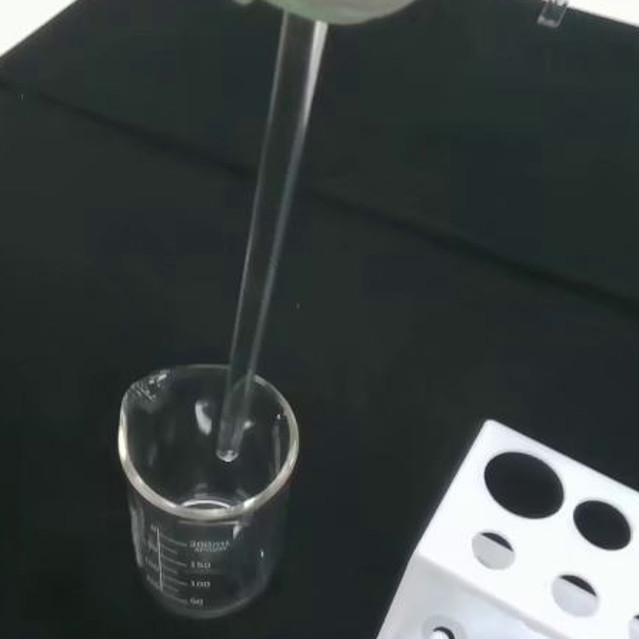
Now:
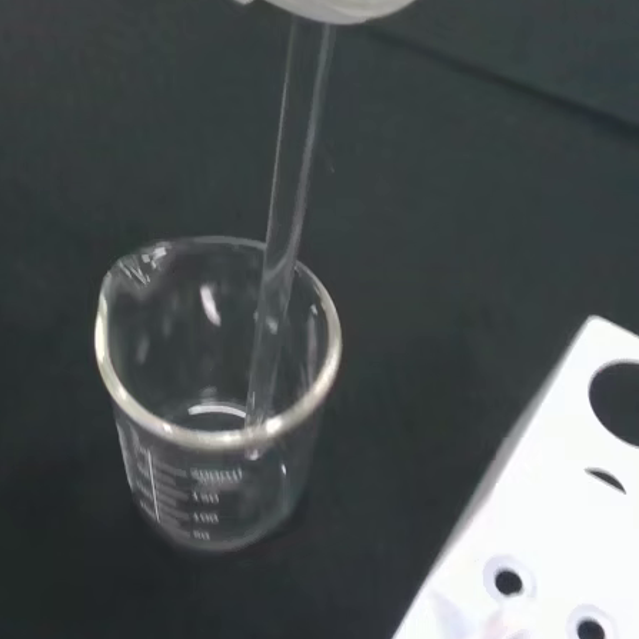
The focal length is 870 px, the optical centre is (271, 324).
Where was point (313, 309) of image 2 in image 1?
[278, 417]
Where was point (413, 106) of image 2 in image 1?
[362, 255]
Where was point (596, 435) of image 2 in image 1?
[491, 509]
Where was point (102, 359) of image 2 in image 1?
[124, 456]
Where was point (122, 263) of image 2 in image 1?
[134, 386]
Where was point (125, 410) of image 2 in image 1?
[141, 494]
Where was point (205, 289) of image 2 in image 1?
[197, 405]
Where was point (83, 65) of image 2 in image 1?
[94, 226]
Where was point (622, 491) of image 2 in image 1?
[511, 550]
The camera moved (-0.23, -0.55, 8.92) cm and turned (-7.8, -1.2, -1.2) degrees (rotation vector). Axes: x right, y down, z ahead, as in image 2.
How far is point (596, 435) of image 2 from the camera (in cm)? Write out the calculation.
Match in image 1: (491, 509)
Lens distortion: small
Without the rotation = (491, 509) rotated by (7.8, 1.2, 1.2) degrees = (503, 393)
Parallax in x = 503 - 596 = -93 px
Pixels from centre = 503 - 271 = 232 px
Depth = (focal length × move right - pixels from centre × move ahead) / parallax = (870 × (-0.23) - 232 × 8.92) / (-93) = (-200.1 - 2069.44) / (-93) = -2269.54 / (-93) = 24.4 cm
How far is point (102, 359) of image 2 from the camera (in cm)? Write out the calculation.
Match in image 1: (124, 456)
Lens distortion: small
Without the rotation = (124, 456) rotated by (7.8, 1.2, 1.2) degrees = (143, 333)
Parallax in x = 143 - 102 = 41 px
Pixels from centre = 143 - 271 = -128 px
Depth = (focal length × move right - pixels from centre × move ahead) / parallax = (870 × (-0.23) - (-128) × 8.92) / 41 = (-200.1 - (-1141.76)) / 41 = 941.66 / 41 = 23.0 cm
